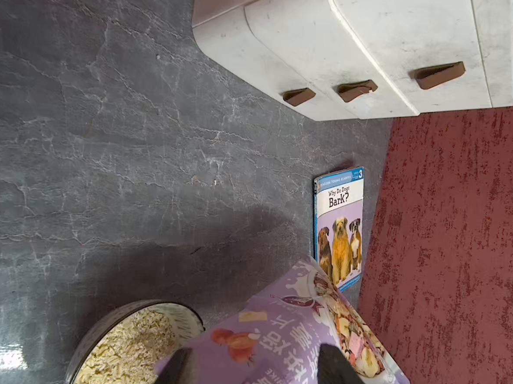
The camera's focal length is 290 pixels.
Operator: The pouch at pixel (263, 369): lateral and vertical shift needed to align the TCP?
Robot: right 0.005 metres, then down 0.113 metres
Operator: Question for the scene: gripper goes 0.04 metres ahead in its facing direction — is the pouch at pixel (263, 369) still beyond it? (Y/N)
Robot: Y
